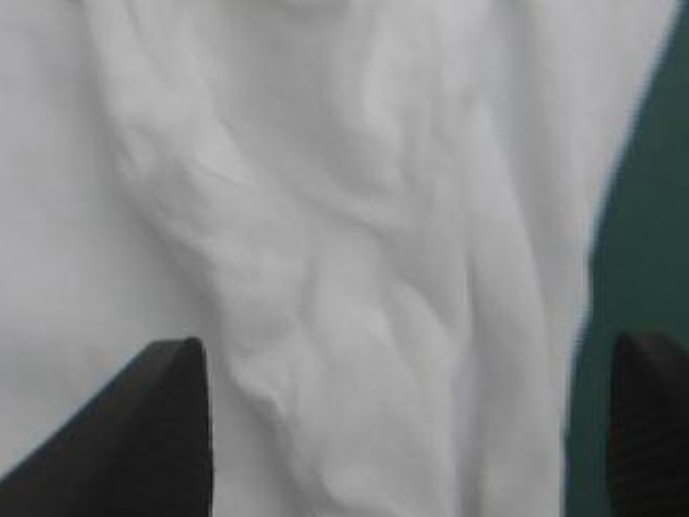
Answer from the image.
How much distance separates the camera from the spot at (x=364, y=222)?
1) 2.4 in
2) 10.6 in
3) 5.0 in

2) 10.6 in

Would the spot at (x=330, y=1) be more than 5.5 in from the camera in this shot?
1) Yes
2) No

1) Yes

Now find how far the spot at (x=471, y=405) is from the spot at (x=364, y=222).
1) 2.1 in
2) 3.9 in

1) 2.1 in

How far is the spot at (x=260, y=409) from me, looking through this camera?
1) 6.8 in
2) 11.0 in

2) 11.0 in

